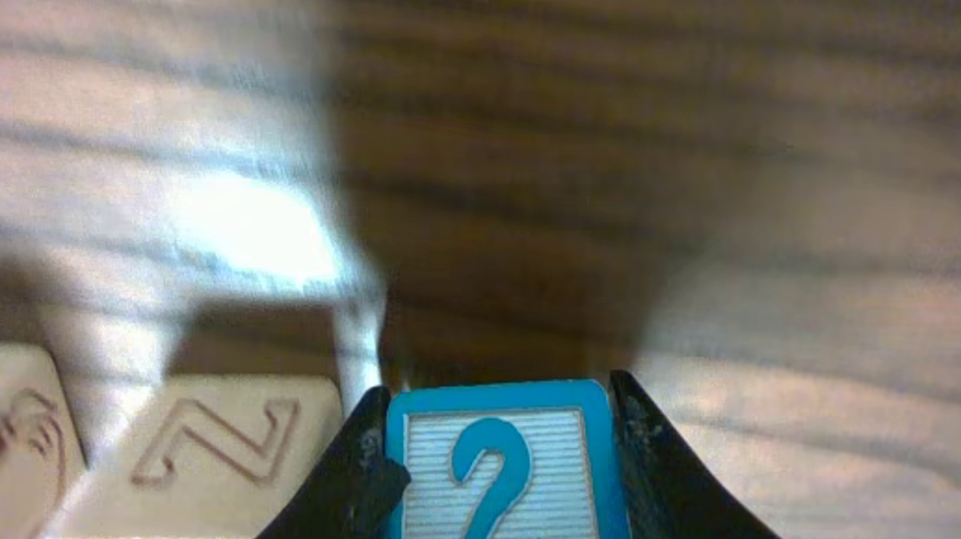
Am I to the right of the pale block at <205, 469>, meaning I should slide left? (yes/no) yes
